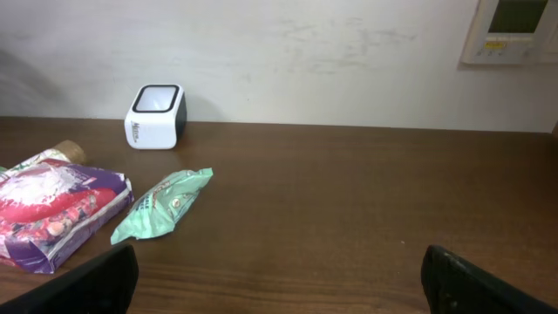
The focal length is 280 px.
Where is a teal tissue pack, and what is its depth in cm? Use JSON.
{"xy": [158, 210], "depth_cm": 33.0}
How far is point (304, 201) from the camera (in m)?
0.396
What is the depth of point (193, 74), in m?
0.586
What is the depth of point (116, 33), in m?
0.554
